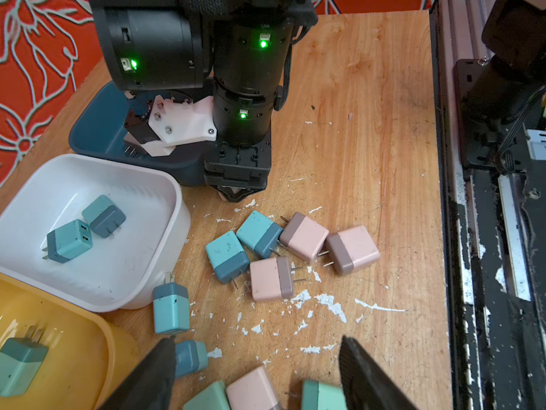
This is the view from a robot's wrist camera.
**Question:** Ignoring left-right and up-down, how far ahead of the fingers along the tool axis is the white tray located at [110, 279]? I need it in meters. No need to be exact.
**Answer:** 0.19

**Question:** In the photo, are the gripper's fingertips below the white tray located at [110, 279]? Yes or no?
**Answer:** Yes.

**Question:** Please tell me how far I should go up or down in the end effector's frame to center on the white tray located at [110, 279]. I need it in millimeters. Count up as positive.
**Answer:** -135

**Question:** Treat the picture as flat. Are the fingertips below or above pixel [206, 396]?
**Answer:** Above.

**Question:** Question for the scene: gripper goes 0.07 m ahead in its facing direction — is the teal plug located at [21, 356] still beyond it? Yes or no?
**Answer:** Yes.

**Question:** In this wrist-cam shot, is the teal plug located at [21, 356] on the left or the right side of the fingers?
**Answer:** left

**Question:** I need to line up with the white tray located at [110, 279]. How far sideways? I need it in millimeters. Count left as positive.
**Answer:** 191

